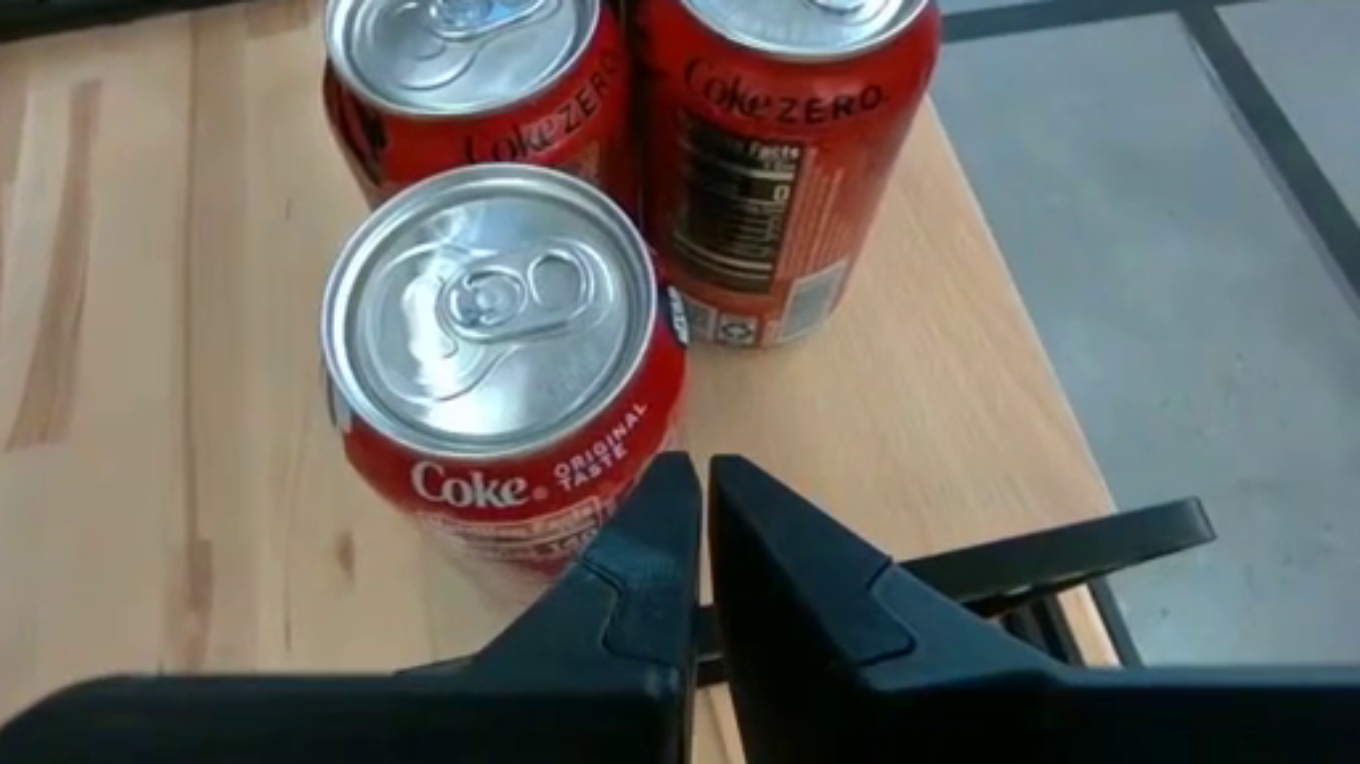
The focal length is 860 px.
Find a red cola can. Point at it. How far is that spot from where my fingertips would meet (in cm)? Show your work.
Where the fingertips would meet: at (720, 495), depth ~ 10.9 cm
Red cola can: at (791, 22), depth ~ 16.5 cm
Ahead = object depth - fingertip depth = 16.5 - 10.9 = 5.6 cm
Right of the fingertips ~ 1.9 cm
Down from the fingertips ~ -8.1 cm
Straight-line distance = sqrt(ahead**2 + right**2 + down**2) = sqrt(5.6**2 + 1.9**2 + (-8.1)**2) = 10.0 cm
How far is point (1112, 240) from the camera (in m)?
1.395
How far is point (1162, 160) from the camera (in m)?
1.465
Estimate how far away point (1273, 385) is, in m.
1.281
